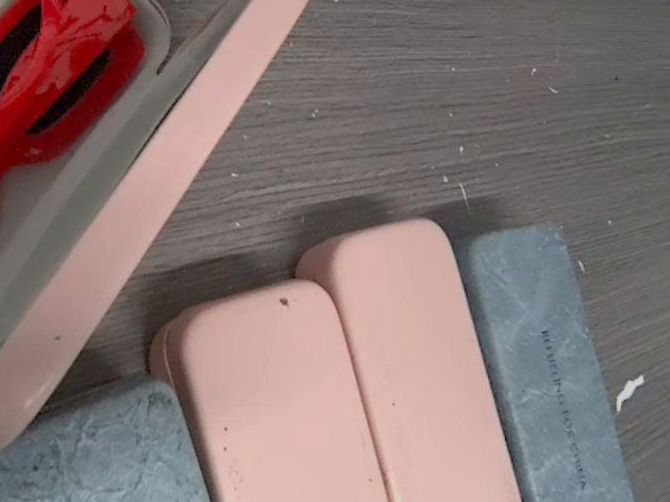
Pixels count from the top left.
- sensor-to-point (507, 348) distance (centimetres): 30.6
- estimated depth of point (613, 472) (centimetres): 33.3
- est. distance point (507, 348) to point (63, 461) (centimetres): 19.6
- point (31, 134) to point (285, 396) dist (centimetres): 12.2
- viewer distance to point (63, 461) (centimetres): 17.5
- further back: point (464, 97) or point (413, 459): point (464, 97)
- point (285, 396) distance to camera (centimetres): 23.1
